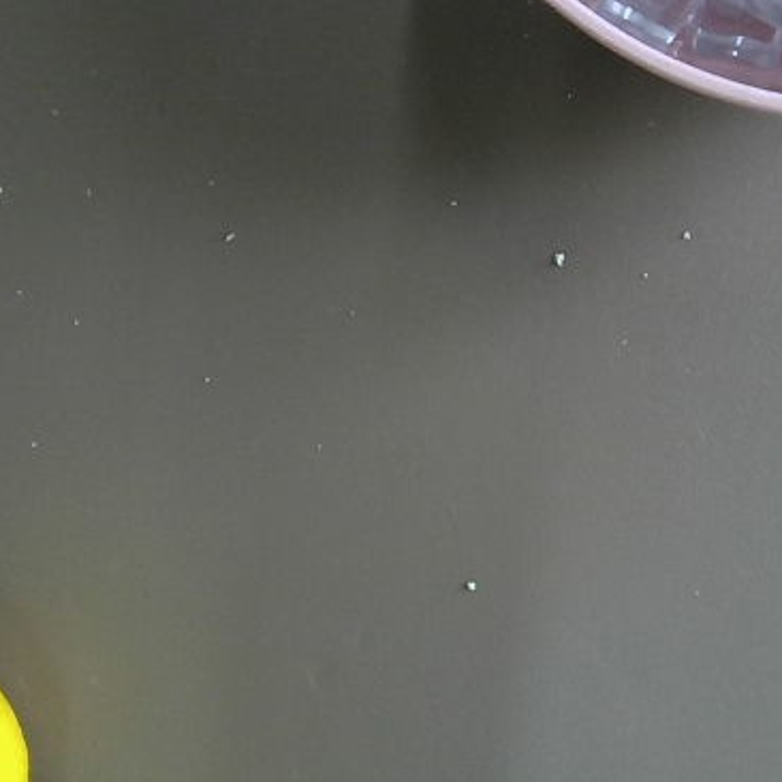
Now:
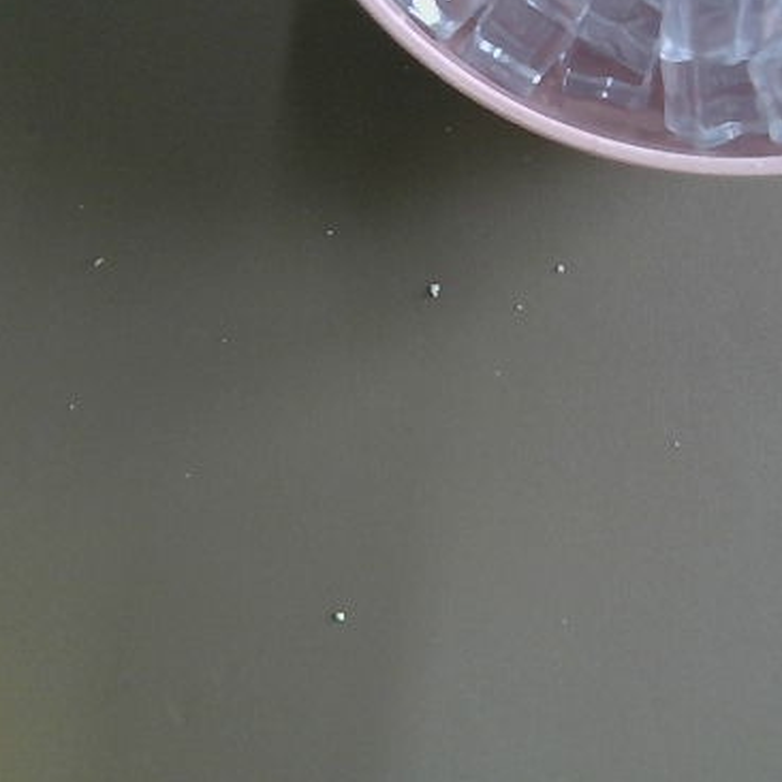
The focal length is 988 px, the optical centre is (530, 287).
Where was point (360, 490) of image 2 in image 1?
[487, 460]
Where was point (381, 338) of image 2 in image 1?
[506, 308]
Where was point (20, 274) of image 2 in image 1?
[155, 251]
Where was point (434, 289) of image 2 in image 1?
[559, 258]
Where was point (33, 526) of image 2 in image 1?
[172, 496]
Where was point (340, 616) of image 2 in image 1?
[472, 585]
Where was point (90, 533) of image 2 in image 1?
[227, 502]
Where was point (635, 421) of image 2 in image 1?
[765, 390]
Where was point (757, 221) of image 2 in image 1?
out of view
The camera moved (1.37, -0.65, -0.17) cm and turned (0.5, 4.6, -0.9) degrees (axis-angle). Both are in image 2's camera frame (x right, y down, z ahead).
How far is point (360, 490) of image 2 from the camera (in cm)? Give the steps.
In image 1: (487, 460)
Lens distortion: small
With the camera's turn undone = (487, 460) rotated by (-0.5, -4.6, 0.9) degrees = (404, 469)
Disparity in x = 404 - 360 = 44 px
Pixels from centre = 404 - 530 = -126 px
Depth = (focal length * move right - pixels from centre * move ahead) / disparity = (988 * 1.37 - (-126) * (-0.17)) / 44 = (1353.56 - 21.42) / 44 = 1332.14 / 44 = 30.3 cm
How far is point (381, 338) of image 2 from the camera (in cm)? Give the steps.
In image 1: (506, 308)
Lens distortion: small
With the camera's turn undone = (506, 308) rotated by (-0.5, -4.6, 0.9) degrees = (426, 316)
Disparity in x = 426 - 381 = 45 px
Pixels from centre = 426 - 530 = -104 px
Depth = (focal length * move right - pixels from centre * move ahead) / disparity = (988 * 1.37 - (-104) * (-0.17)) / 45 = (1353.56 - 17.68) / 45 = 1335.88 / 45 = 29.7 cm
